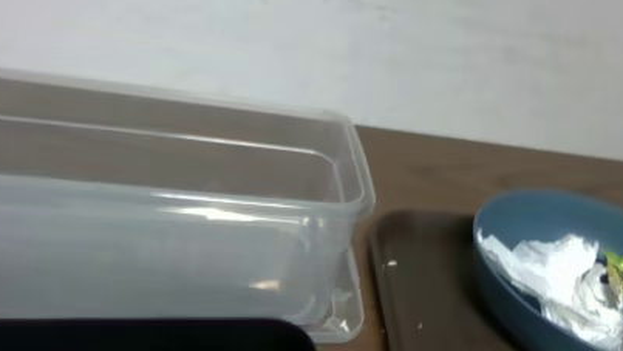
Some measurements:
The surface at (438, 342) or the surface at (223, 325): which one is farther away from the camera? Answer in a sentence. The surface at (438, 342), it's more distant.
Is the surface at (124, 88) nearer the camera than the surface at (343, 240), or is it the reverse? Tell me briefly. the surface at (343, 240)
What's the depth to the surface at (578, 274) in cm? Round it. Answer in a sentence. I'd say 35 centimeters.
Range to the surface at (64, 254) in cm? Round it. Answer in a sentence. That's 28 centimeters.
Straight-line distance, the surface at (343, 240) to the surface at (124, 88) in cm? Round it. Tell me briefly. Roughly 19 centimeters in a straight line.
